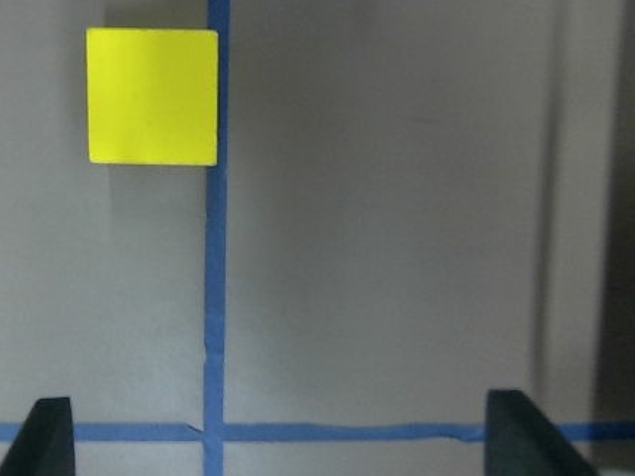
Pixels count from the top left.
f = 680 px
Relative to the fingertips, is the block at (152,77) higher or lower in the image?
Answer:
Higher.
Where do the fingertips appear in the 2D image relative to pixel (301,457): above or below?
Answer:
Above.
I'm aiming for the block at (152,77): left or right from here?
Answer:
Left.
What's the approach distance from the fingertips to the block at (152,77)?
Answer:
Roughly 10.6cm.
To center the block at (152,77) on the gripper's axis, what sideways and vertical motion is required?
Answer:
4.0cm to the left / 8.0cm up.
